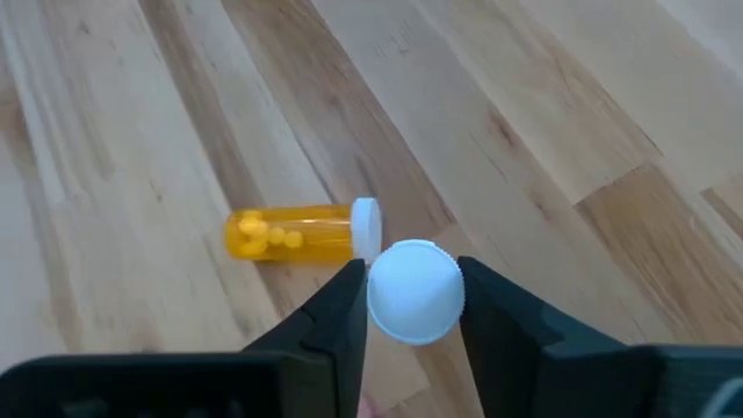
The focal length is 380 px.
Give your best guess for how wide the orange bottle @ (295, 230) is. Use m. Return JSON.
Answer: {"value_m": 0.023}
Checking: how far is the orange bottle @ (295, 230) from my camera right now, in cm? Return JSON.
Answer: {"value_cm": 15.8}
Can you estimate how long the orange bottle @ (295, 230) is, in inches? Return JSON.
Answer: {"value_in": 2.6}
